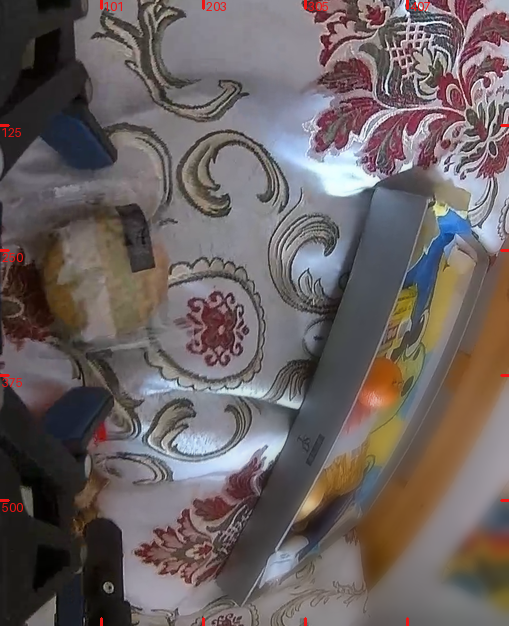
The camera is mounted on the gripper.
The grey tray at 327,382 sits 24 cm from the camera.
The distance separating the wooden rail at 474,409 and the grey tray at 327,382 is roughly 28 cm.
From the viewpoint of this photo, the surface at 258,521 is 27 cm away.
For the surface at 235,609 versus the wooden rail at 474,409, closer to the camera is the surface at 235,609.
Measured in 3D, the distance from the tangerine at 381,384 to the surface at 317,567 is 26 cm.
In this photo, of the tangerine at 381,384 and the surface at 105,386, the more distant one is the tangerine at 381,384.
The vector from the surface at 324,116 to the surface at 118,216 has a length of 12 cm.
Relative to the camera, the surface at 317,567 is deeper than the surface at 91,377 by 22 cm.
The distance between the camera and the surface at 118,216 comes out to 14 cm.
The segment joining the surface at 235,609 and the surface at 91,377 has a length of 34 cm.
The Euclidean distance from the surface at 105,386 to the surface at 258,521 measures 18 cm.
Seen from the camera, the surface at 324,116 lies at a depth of 18 cm.
